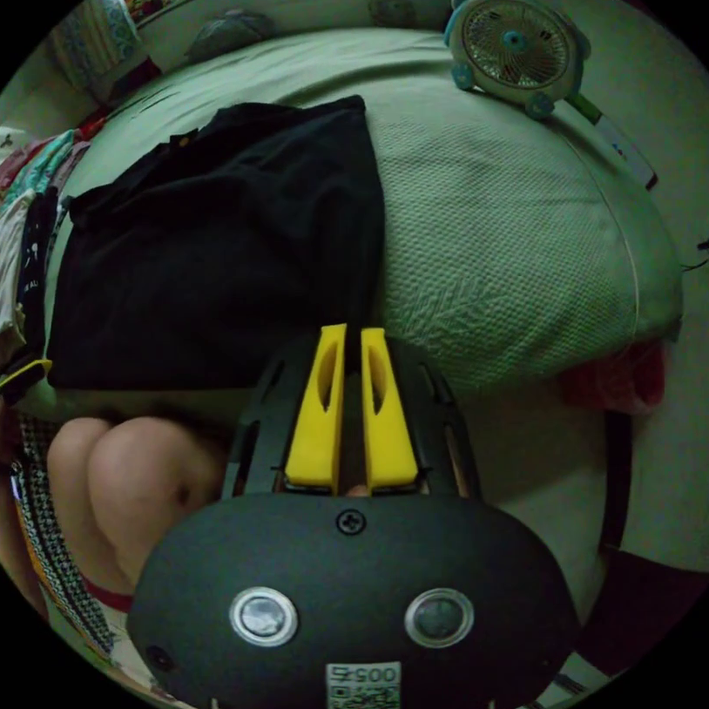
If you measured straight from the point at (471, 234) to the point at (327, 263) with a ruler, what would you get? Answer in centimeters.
15.6 cm
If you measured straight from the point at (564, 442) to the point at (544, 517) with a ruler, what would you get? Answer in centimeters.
30.2 cm
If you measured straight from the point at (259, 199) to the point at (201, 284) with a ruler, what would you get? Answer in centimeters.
11.0 cm
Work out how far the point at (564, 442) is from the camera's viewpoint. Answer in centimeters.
68.4 cm
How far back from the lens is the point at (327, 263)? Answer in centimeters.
20.9 cm
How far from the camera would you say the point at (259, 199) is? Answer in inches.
8.7 in
